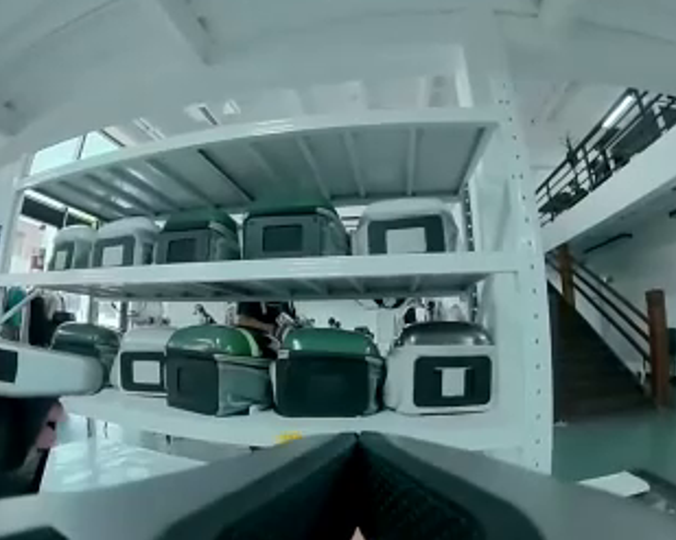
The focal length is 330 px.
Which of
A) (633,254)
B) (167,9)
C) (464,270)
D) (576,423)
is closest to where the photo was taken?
(464,270)

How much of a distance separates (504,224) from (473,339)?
1.150 feet

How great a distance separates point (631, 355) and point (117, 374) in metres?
5.507

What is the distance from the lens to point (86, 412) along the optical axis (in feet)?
2.897

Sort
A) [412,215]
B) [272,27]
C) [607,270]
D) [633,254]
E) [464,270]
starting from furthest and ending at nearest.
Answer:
1. [607,270]
2. [633,254]
3. [272,27]
4. [412,215]
5. [464,270]

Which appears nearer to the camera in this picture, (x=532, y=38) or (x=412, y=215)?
(x=412, y=215)

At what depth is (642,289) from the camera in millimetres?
3593

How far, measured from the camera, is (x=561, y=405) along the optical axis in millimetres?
2987

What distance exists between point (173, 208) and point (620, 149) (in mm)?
4954

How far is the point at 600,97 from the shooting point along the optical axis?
3.261 meters

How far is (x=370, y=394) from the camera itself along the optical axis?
0.887m

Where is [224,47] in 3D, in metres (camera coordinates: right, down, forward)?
(-0.685, -1.308, 1.705)

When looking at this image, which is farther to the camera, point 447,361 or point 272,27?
point 272,27

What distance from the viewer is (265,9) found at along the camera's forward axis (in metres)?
1.509

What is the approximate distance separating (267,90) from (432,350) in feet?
5.535

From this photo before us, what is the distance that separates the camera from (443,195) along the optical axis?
4.711 ft

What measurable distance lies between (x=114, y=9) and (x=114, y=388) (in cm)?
196.6

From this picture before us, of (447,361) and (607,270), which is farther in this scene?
(607,270)

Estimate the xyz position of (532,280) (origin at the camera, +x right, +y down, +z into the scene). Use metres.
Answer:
(0.474, 0.025, 0.728)

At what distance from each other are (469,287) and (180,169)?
4.013ft

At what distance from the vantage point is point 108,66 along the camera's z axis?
175.1cm

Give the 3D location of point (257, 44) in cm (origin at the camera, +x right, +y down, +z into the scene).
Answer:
(-47.4, -127.3, 165.9)

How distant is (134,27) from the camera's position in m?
1.532
